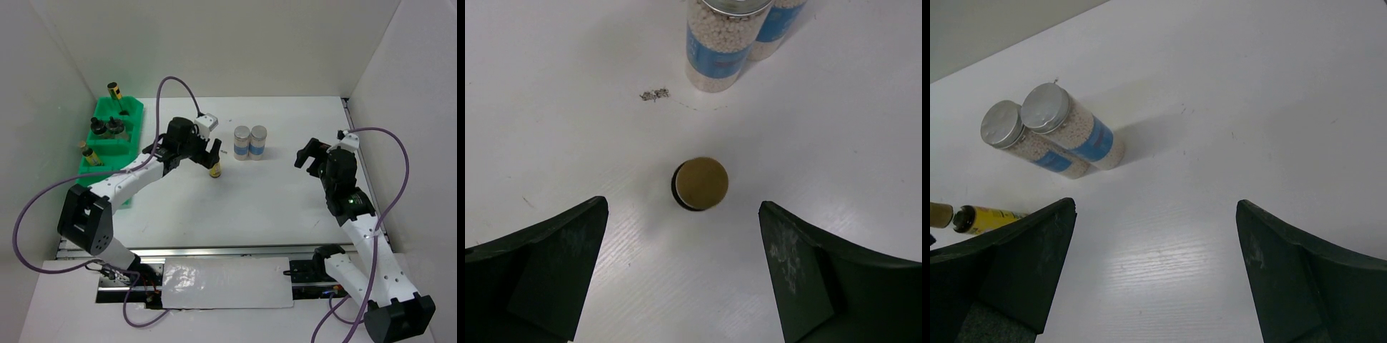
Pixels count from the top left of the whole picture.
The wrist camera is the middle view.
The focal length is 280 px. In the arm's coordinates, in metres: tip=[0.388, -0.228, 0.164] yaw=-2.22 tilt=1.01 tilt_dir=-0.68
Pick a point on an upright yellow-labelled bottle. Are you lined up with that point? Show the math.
Upright yellow-labelled bottle: pixel (700, 183)
Where the gripper would land, going straight down: (681, 205)
Error right in the image ≈ 0.009 m
Error up in the image ≈ 0.011 m
Image right, in the arm's axes = (cos(yaw), sin(yaw)) = (cos(-2.22), sin(-2.22)) = (-0.605, -0.797)
Image up, in the arm's axes = (-sin(yaw), cos(yaw)) = (0.797, -0.605)
Move = error right × image right + error up × image up = 0.009 × (-0.605, -0.797) + 0.011 × (0.797, -0.605) = (0.003, -0.014) m
Goal = tip + move = (0.388, -0.228) + (0.003, -0.014) = (0.391, -0.242) m
Distance to move = √(0.003² + (-0.014)²) = 0.014 m
Lined up (within 0.02 m)? 0.014 < 0.02, so yes
